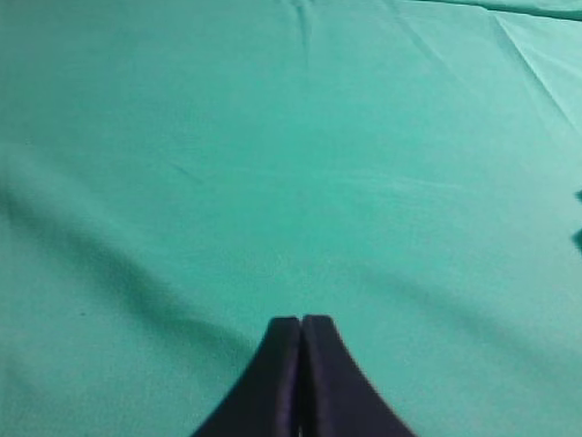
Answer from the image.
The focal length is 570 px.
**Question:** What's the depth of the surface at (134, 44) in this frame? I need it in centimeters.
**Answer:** About 51.7 cm

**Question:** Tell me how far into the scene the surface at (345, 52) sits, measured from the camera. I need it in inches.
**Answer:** About 20.7 in

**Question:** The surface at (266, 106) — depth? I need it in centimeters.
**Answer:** About 44.8 cm

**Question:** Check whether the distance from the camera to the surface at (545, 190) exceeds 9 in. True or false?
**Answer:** True

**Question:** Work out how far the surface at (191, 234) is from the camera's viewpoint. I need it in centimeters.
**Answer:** About 33.2 cm

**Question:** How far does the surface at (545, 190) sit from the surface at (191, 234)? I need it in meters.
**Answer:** About 0.242 m

